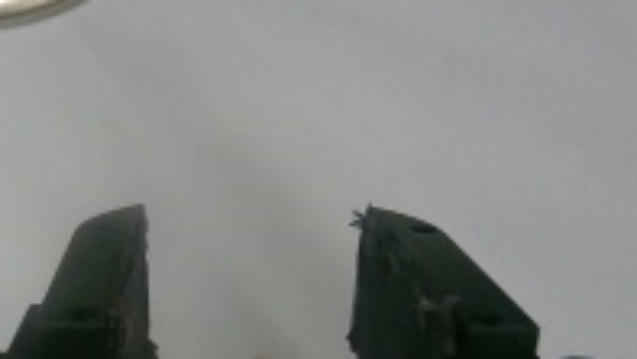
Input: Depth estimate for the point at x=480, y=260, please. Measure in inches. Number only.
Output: 10.4
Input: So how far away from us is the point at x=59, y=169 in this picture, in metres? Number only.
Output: 0.240
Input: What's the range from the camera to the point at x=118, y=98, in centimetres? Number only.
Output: 25.9
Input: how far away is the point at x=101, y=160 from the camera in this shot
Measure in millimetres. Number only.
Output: 246
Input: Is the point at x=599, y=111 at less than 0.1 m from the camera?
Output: no
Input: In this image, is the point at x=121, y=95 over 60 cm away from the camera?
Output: no
